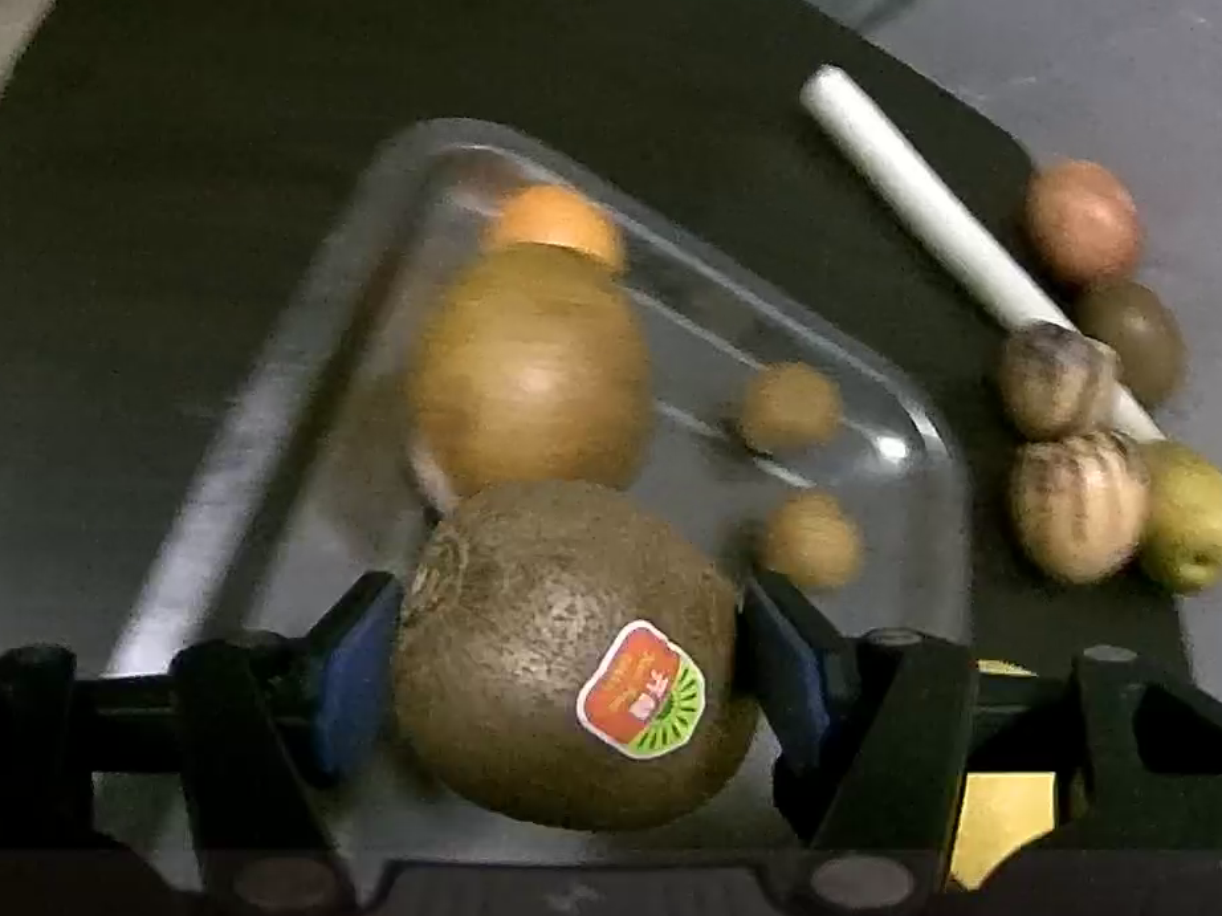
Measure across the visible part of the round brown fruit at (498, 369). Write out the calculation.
Physical size: about 5.0 cm
Edge pixels: (411, 375), (648, 361)
Size in the image = sqrt((648 - 411)^2 + (375 - 361)^2) = 237 px
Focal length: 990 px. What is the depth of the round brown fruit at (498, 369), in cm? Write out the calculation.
Distance from the camera = focal length * physical size / size in the image = 990 * 5.0 / 237 = 20.9 cm
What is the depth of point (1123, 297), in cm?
40.5
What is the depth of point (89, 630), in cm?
16.8
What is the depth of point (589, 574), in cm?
14.0
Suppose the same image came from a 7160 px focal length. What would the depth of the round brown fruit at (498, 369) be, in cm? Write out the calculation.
Distance from the camera = focal length * physical size / size in the image = 7160 * 5.0 / 237 = 151.1 cm
